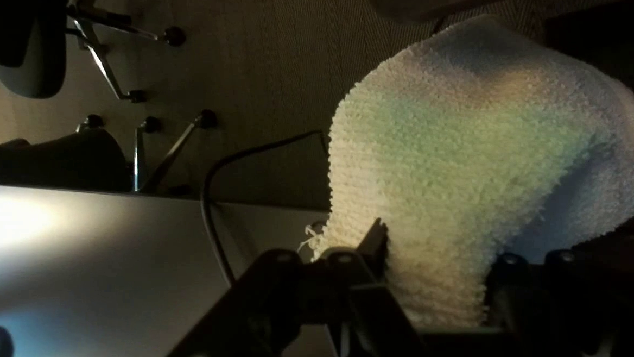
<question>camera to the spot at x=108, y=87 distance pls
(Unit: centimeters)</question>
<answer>189</answer>
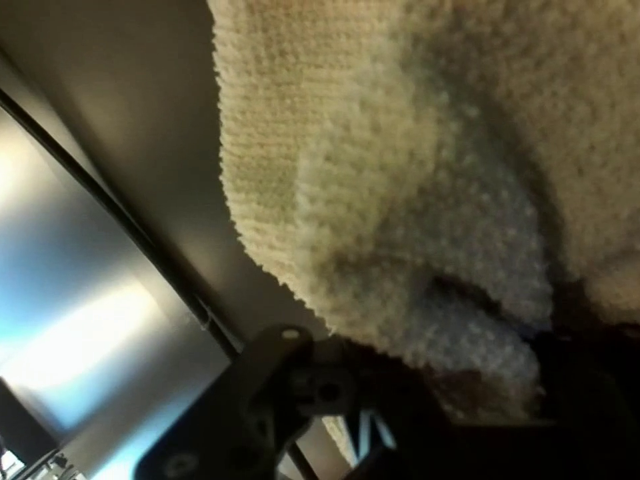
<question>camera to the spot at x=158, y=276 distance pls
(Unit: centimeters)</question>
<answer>35</answer>
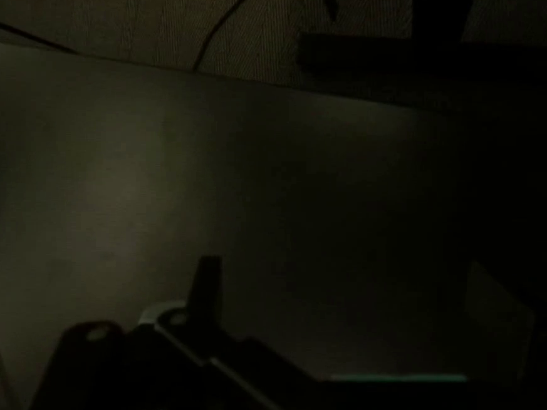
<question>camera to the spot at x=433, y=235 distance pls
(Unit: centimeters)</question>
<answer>41</answer>
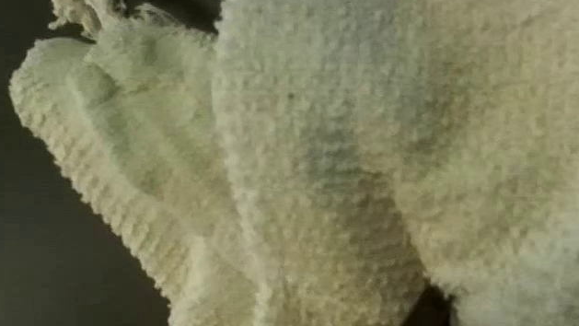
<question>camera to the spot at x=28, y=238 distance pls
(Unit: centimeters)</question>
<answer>32</answer>
